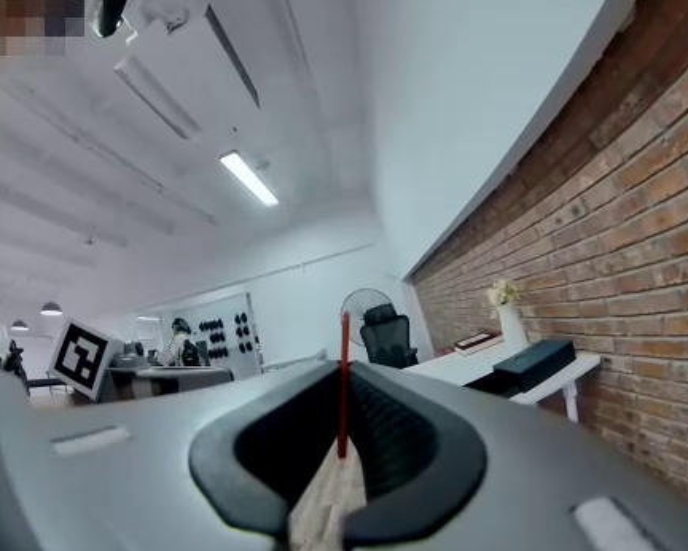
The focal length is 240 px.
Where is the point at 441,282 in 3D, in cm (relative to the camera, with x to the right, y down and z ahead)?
(88.8, 7.6, 209.5)

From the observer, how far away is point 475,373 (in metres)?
0.913

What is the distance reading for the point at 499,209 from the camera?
90.5 cm

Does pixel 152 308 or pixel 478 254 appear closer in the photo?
pixel 478 254

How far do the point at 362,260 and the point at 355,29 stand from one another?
3.029 m

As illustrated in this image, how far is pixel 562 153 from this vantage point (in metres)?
0.477

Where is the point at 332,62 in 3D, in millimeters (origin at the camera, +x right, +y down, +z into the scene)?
(-114, -1880, 1653)

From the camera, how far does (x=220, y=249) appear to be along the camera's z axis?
4156 mm

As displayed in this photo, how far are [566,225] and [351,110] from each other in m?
2.465

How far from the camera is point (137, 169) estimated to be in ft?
7.731

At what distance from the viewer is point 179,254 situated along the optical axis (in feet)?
13.948

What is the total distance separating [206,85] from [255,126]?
1025mm

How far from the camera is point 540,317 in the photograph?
2.687ft

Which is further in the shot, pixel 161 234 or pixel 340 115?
pixel 161 234

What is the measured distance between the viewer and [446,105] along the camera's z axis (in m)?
0.763

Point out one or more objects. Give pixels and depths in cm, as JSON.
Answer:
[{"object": "box", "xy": [537, 362], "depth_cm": 60.0}]

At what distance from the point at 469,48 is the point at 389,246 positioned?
130.70 inches

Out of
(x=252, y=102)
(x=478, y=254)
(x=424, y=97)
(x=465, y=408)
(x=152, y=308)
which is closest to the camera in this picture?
(x=465, y=408)
